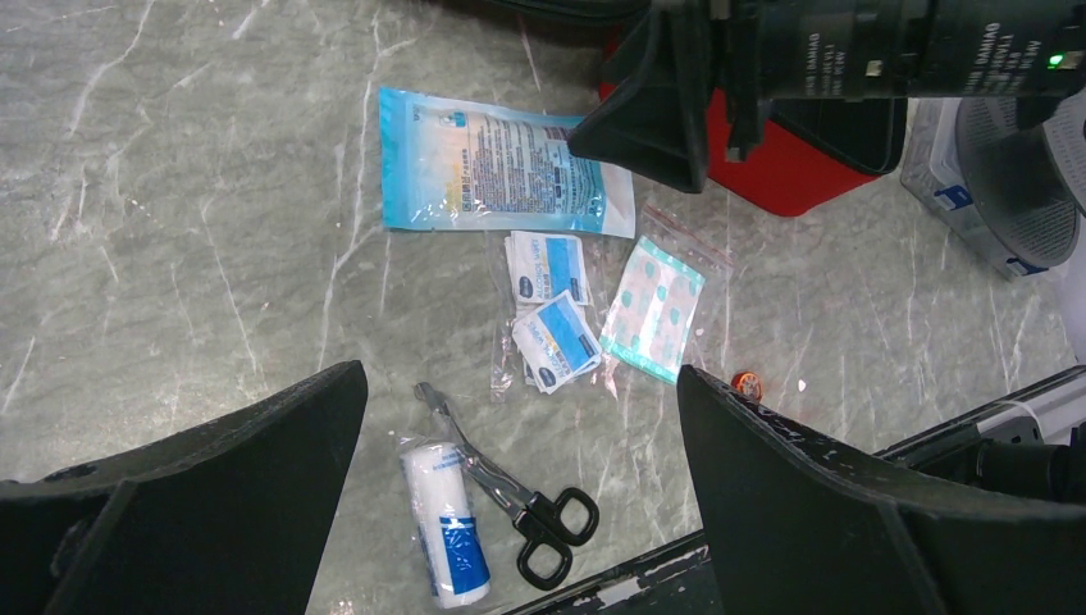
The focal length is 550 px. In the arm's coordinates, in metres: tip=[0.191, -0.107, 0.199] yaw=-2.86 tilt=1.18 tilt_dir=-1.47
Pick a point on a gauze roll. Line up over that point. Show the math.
Gauze roll: at (442, 518)
Spot straight below the gripper: (396, 417)
Error right in the picture ≈ 0.023 m
Error up in the picture ≈ -0.054 m
Picture right, in the arm's axes = (cos(yaw), sin(yaw)) = (cos(-2.86), sin(-2.86)) = (-0.961, -0.278)
Picture up, in the arm's axes = (-sin(yaw), cos(yaw)) = (0.278, -0.961)
Move = error right * picture right + error up * picture up = 0.023 * (-0.961, -0.278) + (-0.054) * (0.278, -0.961) = (-0.037, 0.045) m
Goal = tip + move = (0.191, -0.107) + (-0.037, 0.045) = (0.154, -0.062) m
Distance to move = sqrt((-0.037)^2 + 0.045^2) = 0.058 m
Lined up already (within 0.02 m)? 0.058 >= 0.02, so no
